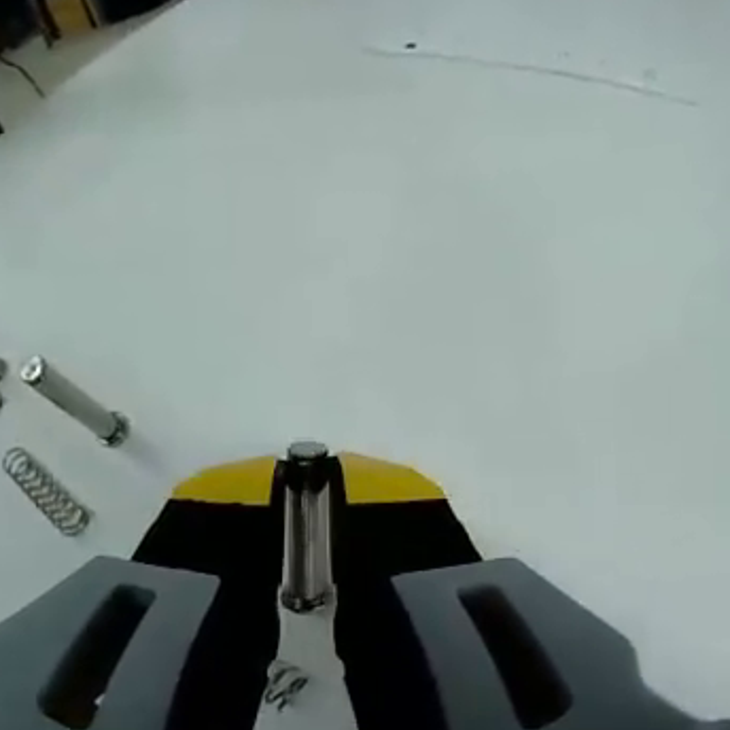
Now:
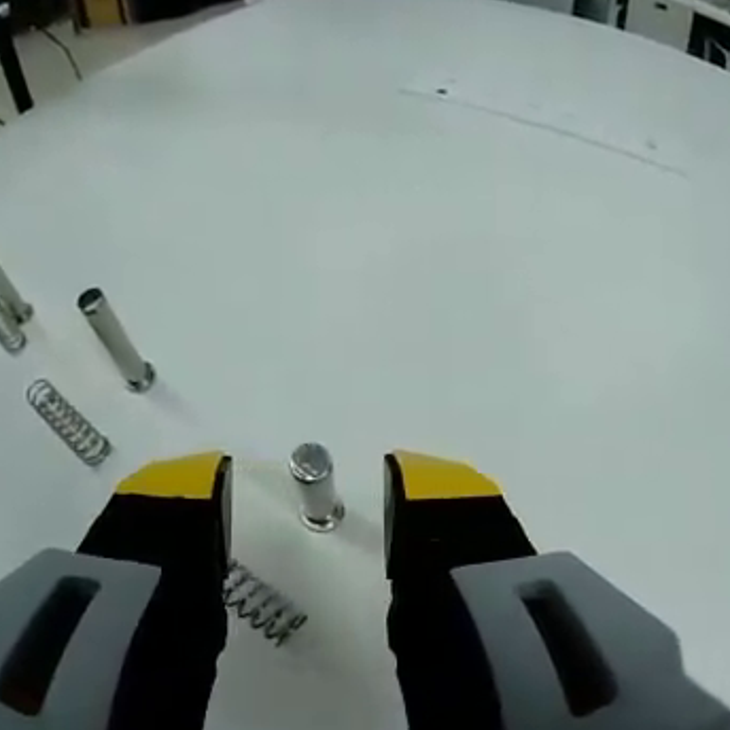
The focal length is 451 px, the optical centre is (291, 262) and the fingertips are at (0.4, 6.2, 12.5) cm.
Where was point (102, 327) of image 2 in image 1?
[56, 394]
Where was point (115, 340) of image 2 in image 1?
[74, 402]
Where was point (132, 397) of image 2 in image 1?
[107, 453]
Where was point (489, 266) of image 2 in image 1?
[488, 240]
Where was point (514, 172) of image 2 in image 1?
[505, 125]
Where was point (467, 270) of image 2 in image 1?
[464, 249]
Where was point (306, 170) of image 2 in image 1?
[275, 160]
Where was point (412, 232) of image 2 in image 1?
[398, 213]
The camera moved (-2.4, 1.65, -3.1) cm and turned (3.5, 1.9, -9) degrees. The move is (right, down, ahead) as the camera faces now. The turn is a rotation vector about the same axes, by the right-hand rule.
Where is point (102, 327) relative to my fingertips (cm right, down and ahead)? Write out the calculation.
Match in image 1: (56, 394)
Lens distortion: too large to triangulate
Depth ≈ 16.8 cm
Right of the camera ≈ -7.5 cm
Down from the camera ≈ 2.6 cm
Offset = (right, down, depth) - fingertips = (-7.5, 2.6, 16.8) - (0.4, 6.2, 12.5) = (-7.9, -3.6, 4.3) cm
Between the fingers? no
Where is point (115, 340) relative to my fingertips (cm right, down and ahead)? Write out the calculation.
Match in image 1: (74, 402)
Lens distortion: too large to triangulate
Depth ≈ 17.6 cm
Right of the camera ≈ -7.3 cm
Down from the camera ≈ 3.3 cm
Offset = (right, down, depth) - fingertips = (-7.3, 3.3, 17.6) - (0.4, 6.2, 12.5) = (-7.7, -2.9, 5.1) cm
Between the fingers? no
